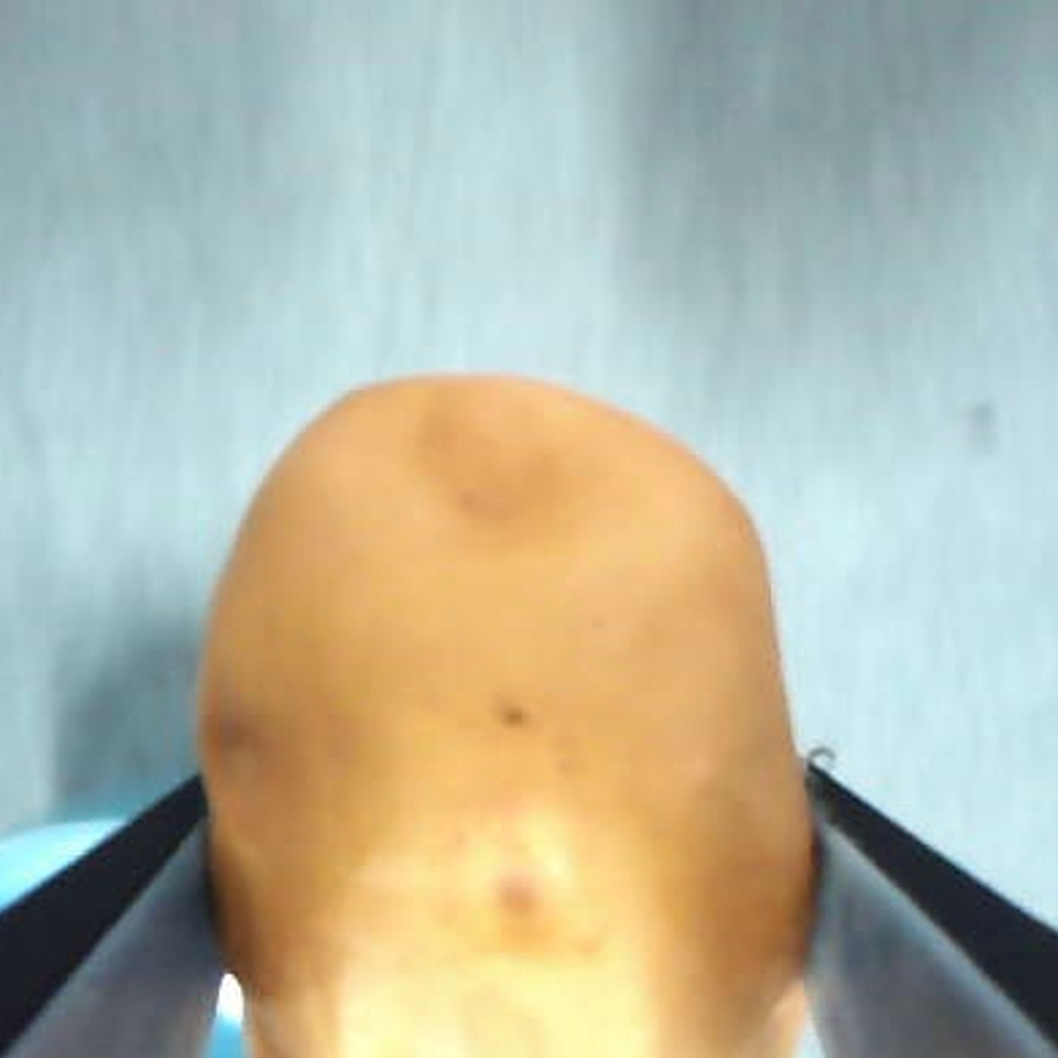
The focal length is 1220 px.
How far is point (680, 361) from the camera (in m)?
0.242
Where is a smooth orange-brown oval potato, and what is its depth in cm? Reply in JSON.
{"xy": [515, 832], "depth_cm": 8.9}
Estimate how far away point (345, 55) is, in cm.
22.7
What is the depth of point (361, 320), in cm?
24.4
